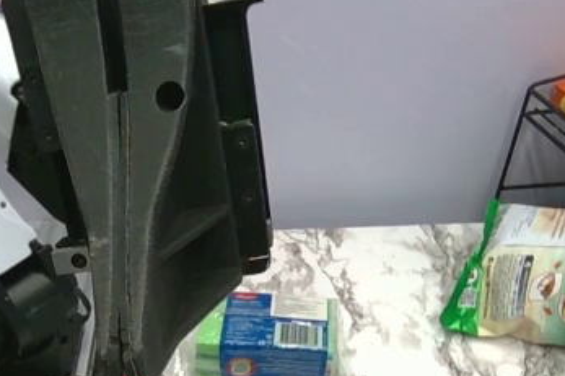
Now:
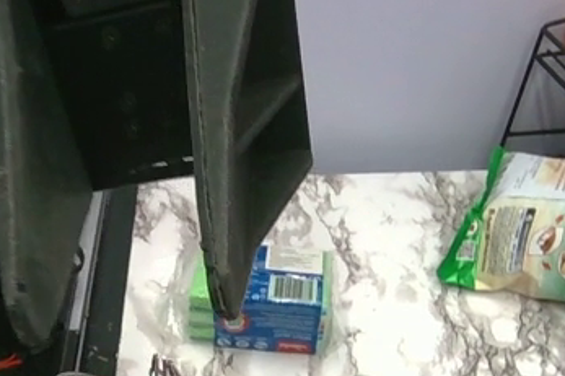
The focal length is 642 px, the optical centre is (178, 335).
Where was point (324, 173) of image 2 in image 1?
[325, 227]
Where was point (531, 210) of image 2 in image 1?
[529, 257]
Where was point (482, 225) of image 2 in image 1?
[482, 273]
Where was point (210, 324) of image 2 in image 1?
[217, 371]
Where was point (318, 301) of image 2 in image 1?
[324, 347]
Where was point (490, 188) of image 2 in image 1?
[488, 237]
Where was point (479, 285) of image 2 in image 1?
[482, 332]
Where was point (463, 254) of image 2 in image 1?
[464, 302]
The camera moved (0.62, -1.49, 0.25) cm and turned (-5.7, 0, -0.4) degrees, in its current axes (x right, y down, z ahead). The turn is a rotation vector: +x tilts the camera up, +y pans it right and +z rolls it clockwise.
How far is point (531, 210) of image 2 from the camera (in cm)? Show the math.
In image 1: (529, 257)
Lens distortion: small
Without the rotation = (529, 257) rotated by (5.7, 0, 0.4) degrees = (536, 194)
Shift in y = 194 - 210 = -16 px
Pixels from centre = 194 - 335 = -141 px
Depth = (focal length * move down - pixels from centre * move ahead) / shift = (642 * (-1.49) - (-141) * 0.25) / (-16) = (-956.58 - (-35.25)) / (-16) = -921.33 / (-16) = 57.6 cm
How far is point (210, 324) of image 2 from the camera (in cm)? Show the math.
In image 1: (217, 371)
Lens distortion: small
Without the rotation = (217, 371) rotated by (5.7, 0, 0.4) degrees = (217, 307)
Shift in y = 307 - 324 = -17 px
Pixels from centre = 307 - 335 = -28 px
Depth = (focal length * move down - pixels from centre * move ahead) / shift = (642 * (-1.49) - (-28) * 0.25) / (-17) = (-956.58 - (-7)) / (-17) = -949.58 / (-17) = 55.9 cm
